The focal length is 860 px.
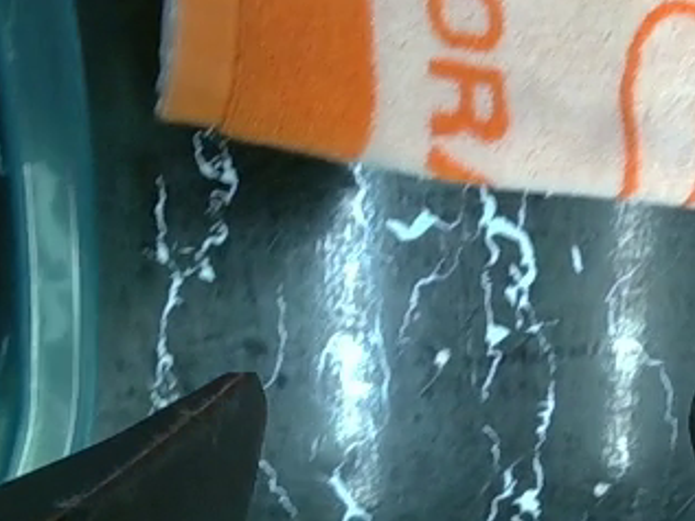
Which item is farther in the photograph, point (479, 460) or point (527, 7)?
point (479, 460)

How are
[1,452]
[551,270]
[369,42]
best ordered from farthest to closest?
[551,270]
[1,452]
[369,42]

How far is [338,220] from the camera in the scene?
0.908ft

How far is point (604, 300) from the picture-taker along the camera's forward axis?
30.3 cm

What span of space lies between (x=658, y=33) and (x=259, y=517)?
210 millimetres

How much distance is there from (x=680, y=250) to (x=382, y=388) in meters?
0.122

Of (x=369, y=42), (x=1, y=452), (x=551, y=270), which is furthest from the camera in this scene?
(x=551, y=270)

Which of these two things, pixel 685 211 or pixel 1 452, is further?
pixel 685 211

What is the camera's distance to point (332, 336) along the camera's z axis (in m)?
0.285

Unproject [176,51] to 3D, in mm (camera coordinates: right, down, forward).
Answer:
(-41, -51, 219)

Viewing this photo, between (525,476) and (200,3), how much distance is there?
0.199m

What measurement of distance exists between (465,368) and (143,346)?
106mm

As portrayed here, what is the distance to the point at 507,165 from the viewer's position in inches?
10.26

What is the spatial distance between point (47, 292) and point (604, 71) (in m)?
0.183

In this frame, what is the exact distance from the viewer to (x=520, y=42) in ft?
0.851

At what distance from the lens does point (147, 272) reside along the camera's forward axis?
0.884 feet

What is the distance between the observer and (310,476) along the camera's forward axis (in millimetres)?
296

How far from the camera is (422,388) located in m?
0.296

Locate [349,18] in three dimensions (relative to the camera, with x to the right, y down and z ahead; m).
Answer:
(0.001, -0.066, 0.239)

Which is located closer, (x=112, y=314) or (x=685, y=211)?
(x=112, y=314)

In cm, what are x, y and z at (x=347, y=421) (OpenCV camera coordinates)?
(0.0, 5.5, 29.3)

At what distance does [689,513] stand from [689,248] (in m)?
0.115

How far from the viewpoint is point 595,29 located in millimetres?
267
